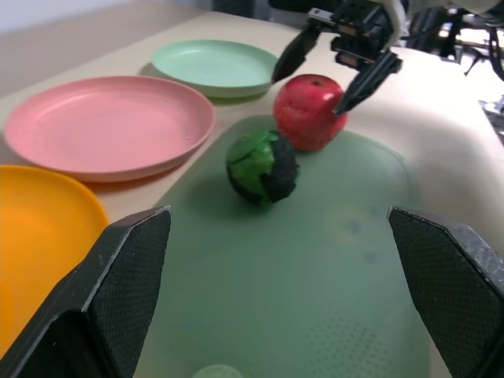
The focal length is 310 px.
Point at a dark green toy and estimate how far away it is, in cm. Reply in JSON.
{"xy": [261, 165], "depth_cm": 22.0}
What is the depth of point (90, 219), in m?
0.217
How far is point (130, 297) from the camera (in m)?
0.070
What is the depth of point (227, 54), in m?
0.525
